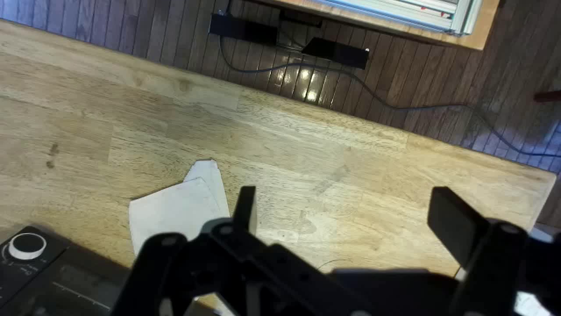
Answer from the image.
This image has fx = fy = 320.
1. Depth-wise, which is further back, the spot at (283, 78) or the spot at (300, 271)?
The spot at (283, 78).
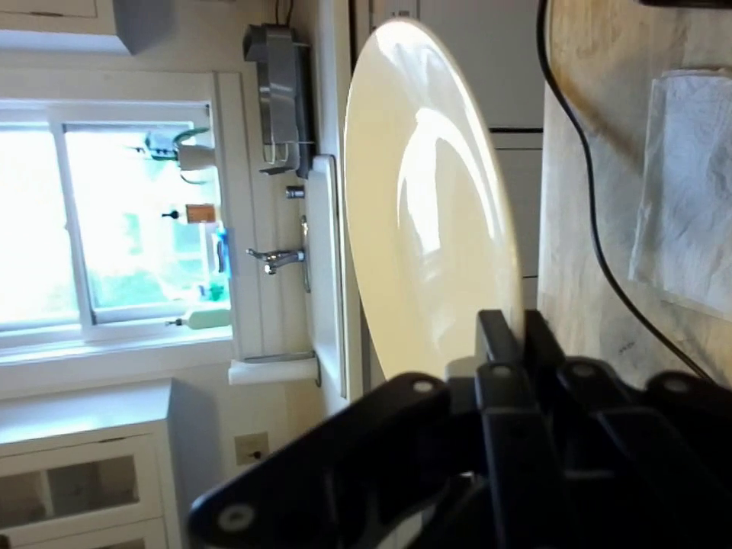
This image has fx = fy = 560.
2. Depth-wise, which is further back, the spot at (594, 399) or the spot at (167, 64)?
The spot at (167, 64).
